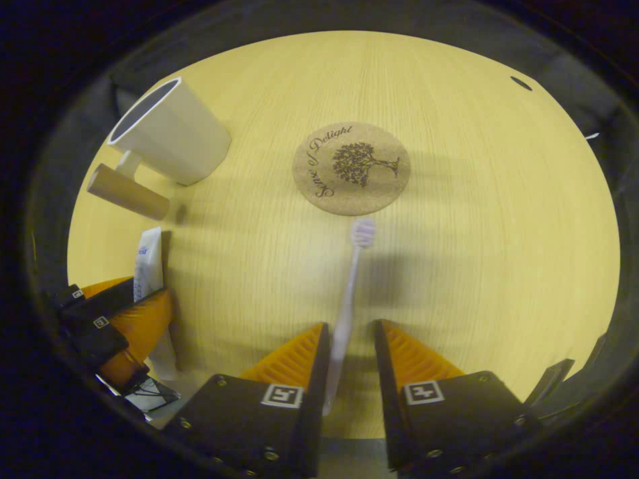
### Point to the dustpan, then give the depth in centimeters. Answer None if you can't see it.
None

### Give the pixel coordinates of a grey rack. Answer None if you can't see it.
None

### I'd like the distance from the camera to the spot at pixel (x=508, y=255). I need it in centimeters.
14

### Find a toothbrush and give the pixel. Answer None if you can't see it.
(x=350, y=292)

### Report the depth value at the spot at pixel (x=309, y=326). I need it in centimeters.
16

### At which pixel can you see a coaster, and how far away, in centimeters? Answer None if you can't see it.
(x=350, y=169), 18 cm

